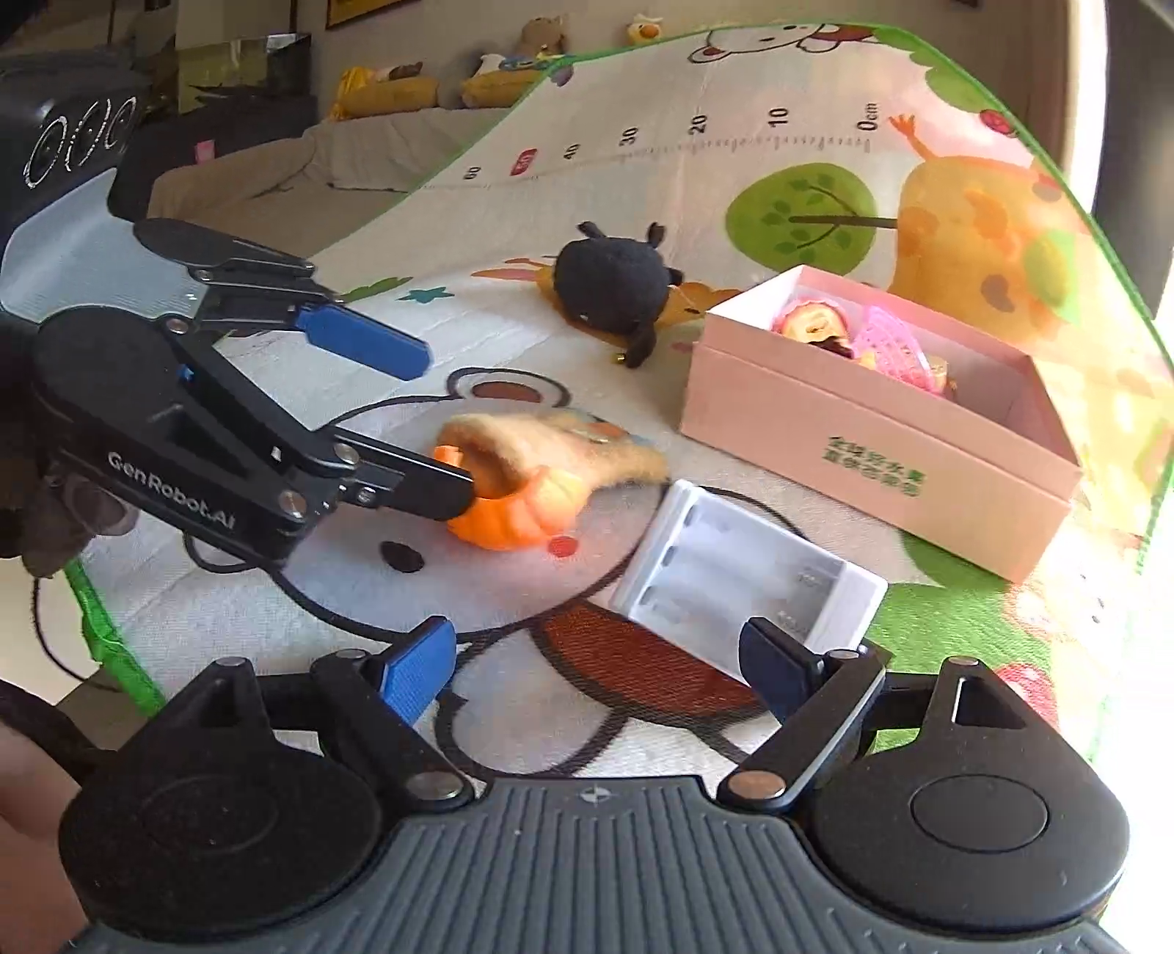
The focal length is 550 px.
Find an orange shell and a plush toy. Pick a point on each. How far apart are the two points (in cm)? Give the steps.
Orange shell: pixel (544, 508), depth ≈ 18.3 cm
Plush toy: pixel (613, 282), depth ≈ 35.9 cm
Offset in the image plane ≈ 15.4 cm
Depth offset = 35.9 - 18.3 = 17.6 cm
Total distance = √(offset in the image plane² + depth offset²) = √(15.4² + 17.6²) = 23.4 cm
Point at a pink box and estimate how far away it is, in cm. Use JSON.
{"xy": [980, 475], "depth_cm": 19.5}
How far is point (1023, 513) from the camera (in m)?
0.188
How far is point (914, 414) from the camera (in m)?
0.205
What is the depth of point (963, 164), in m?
0.375
